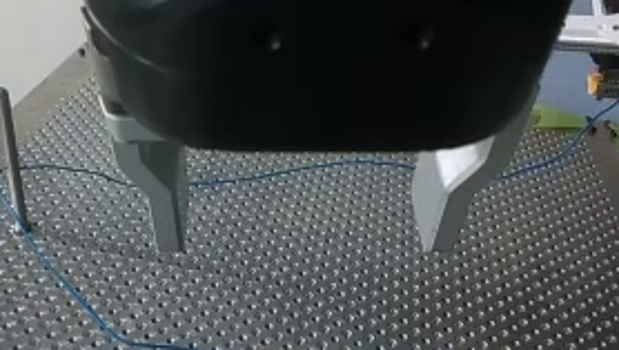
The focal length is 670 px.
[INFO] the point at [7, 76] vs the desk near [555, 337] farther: point at [7, 76]
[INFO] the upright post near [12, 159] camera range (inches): 24.5
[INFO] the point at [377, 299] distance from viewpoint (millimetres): 651
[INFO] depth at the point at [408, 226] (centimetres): 75.9
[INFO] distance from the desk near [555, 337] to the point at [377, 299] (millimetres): 164
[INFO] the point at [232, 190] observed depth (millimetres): 776
